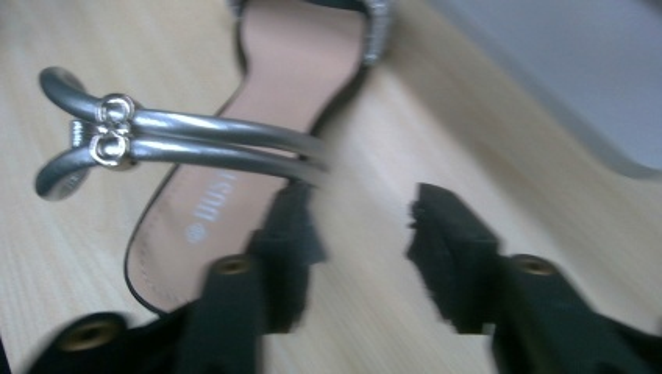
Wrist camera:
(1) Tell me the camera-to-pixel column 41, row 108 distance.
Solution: From the lens, pixel column 41, row 108 is about 21.3 centimetres away.
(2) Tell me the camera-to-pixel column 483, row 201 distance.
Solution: From the lens, pixel column 483, row 201 is about 17.5 centimetres away.
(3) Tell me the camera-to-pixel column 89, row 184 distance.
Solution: From the lens, pixel column 89, row 184 is about 19.3 centimetres away.
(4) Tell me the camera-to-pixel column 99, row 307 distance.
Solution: From the lens, pixel column 99, row 307 is about 17.0 centimetres away.
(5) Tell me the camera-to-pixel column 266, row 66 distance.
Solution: From the lens, pixel column 266, row 66 is about 20.0 centimetres away.
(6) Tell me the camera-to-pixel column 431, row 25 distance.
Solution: From the lens, pixel column 431, row 25 is about 21.4 centimetres away.
